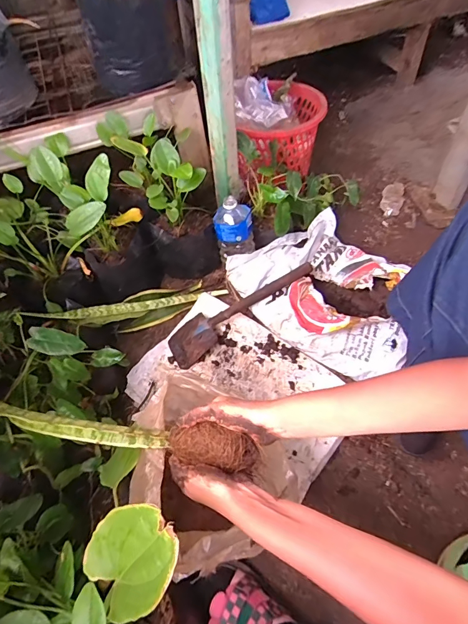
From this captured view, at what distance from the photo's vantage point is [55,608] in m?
0.47

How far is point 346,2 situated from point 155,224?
3.152 ft

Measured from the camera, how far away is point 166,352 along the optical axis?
35.40 inches

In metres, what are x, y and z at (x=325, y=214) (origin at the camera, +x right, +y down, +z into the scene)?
(0.253, -0.269, 1.038)

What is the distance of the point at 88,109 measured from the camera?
0.90 meters

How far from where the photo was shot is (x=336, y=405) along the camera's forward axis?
1.419 feet

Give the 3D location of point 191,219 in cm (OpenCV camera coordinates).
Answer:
(-10.9, -23.5, 95.7)

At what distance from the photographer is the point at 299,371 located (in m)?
0.83

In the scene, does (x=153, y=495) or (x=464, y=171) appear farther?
(x=464, y=171)

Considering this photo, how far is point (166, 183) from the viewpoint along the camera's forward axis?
919 millimetres

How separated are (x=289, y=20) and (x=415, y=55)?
0.56 meters

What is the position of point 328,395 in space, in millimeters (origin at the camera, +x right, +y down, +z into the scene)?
(110, 98, 437)

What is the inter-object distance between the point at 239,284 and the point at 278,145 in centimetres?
37.3

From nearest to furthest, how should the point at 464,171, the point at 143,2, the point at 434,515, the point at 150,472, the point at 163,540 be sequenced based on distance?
the point at 163,540, the point at 150,472, the point at 434,515, the point at 143,2, the point at 464,171

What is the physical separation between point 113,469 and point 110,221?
1.830 feet

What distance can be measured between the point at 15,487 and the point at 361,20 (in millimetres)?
1505

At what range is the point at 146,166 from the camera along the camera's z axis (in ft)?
3.09

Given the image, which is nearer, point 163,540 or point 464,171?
point 163,540

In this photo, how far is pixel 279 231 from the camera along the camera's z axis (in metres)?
0.91

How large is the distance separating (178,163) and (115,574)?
750 millimetres

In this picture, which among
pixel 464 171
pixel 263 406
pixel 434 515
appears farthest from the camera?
pixel 464 171

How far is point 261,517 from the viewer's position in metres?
0.40

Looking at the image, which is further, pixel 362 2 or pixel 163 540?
pixel 362 2
